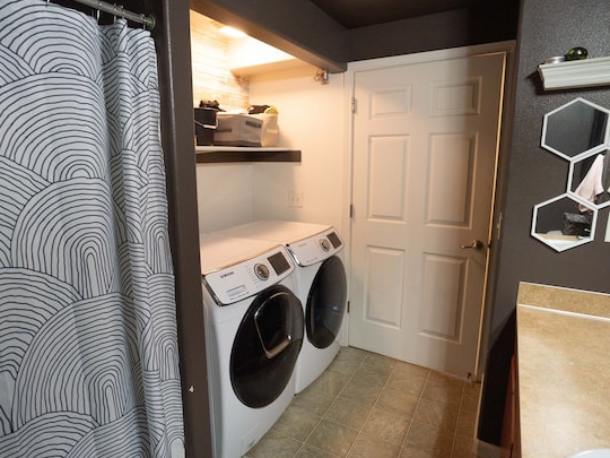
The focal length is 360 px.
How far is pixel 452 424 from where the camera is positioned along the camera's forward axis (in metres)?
1.98

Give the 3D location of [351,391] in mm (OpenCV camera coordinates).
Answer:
(284, 1004, 2228)

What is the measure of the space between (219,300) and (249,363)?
40 cm

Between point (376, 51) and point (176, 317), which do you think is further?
point (376, 51)

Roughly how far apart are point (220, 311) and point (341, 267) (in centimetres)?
115

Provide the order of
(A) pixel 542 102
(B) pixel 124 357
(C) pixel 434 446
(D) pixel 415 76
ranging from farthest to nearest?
(D) pixel 415 76 → (C) pixel 434 446 → (A) pixel 542 102 → (B) pixel 124 357

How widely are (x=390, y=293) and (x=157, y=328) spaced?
1.74 metres

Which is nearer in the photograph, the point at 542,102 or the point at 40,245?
the point at 40,245

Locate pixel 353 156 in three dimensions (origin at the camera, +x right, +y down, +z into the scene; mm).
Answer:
(324, -498, 2460)

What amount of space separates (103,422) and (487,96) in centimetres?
234

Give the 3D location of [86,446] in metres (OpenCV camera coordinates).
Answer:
(-0.66, 0.65, 1.04)

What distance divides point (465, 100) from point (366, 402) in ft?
6.09

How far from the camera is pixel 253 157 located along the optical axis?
263 centimetres

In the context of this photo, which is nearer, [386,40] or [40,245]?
[40,245]

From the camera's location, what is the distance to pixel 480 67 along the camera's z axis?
2041mm

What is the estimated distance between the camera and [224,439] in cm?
153

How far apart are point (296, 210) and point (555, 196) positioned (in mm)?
1615

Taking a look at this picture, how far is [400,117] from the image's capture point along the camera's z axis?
7.52 feet

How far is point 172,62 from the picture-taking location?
1134 millimetres

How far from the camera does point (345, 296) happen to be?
2.55 metres

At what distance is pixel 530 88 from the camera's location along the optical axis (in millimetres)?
1378

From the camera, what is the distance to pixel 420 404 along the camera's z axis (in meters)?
2.14

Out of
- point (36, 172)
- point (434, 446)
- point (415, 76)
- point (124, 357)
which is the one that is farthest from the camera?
point (415, 76)
